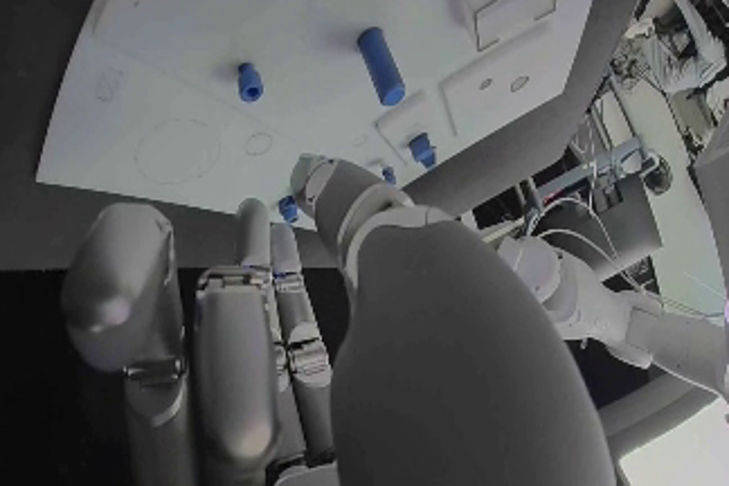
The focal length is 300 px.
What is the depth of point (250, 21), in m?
0.113
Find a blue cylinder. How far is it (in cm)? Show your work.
Pixel: (374, 48)
Endpoints: (367, 32), (396, 103)
Span in the image = sqrt((396 - 367)^2 + (103 - 32)^2) = 77 px
Actual span: about 3.8 cm
Depth = focal length * actual span / span in the image = 300 * 3.8 / 77 = 14.8 cm
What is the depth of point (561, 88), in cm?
31.4
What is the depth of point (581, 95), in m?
0.359
